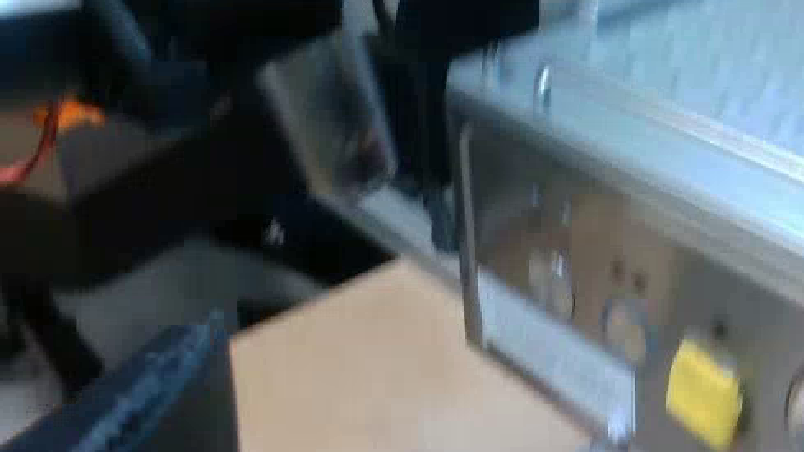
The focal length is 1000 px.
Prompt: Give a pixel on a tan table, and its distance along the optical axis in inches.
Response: x=380, y=405, 25 inches

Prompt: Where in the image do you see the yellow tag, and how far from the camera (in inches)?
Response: x=706, y=388, 9 inches

